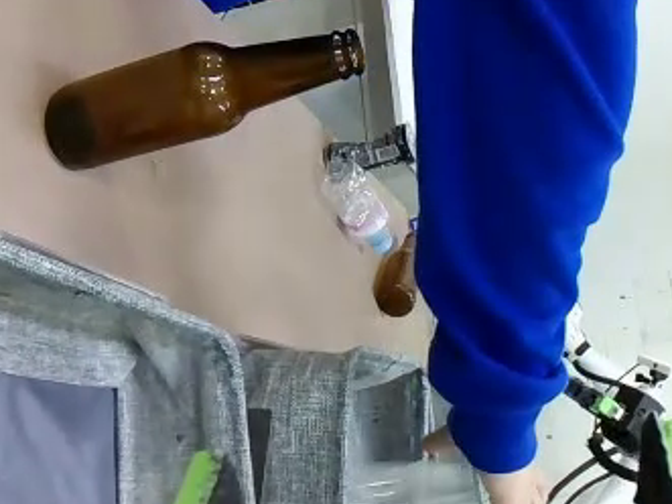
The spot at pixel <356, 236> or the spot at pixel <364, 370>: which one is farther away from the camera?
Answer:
The spot at pixel <356, 236>
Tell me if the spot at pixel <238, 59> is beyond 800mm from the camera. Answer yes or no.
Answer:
No
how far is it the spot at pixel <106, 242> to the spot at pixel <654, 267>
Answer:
Approx. 3537mm
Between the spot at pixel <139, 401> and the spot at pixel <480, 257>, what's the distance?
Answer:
Approx. 230mm
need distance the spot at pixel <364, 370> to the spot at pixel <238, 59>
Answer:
Approx. 297mm
